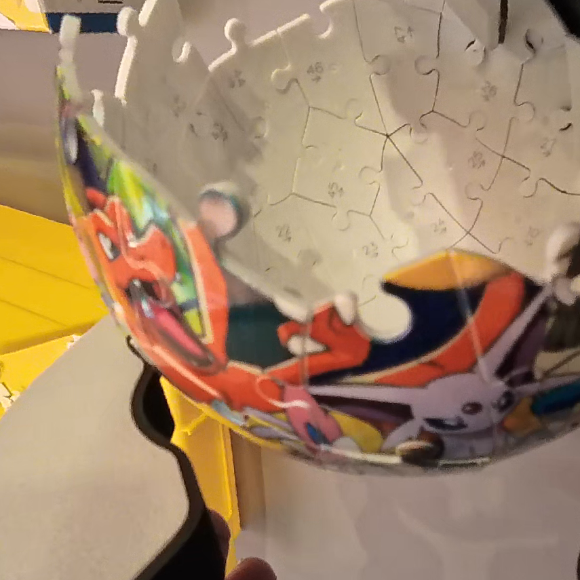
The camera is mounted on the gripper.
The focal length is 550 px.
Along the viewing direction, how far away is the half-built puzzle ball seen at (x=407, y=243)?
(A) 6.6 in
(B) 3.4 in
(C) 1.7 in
A
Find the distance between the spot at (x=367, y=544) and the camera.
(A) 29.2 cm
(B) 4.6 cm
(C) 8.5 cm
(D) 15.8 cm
A
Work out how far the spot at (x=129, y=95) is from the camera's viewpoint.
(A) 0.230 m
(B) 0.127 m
B
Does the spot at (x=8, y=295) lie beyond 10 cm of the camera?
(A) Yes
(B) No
A
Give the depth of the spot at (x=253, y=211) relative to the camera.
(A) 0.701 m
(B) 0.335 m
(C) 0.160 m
C
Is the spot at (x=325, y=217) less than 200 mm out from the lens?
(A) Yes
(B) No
A
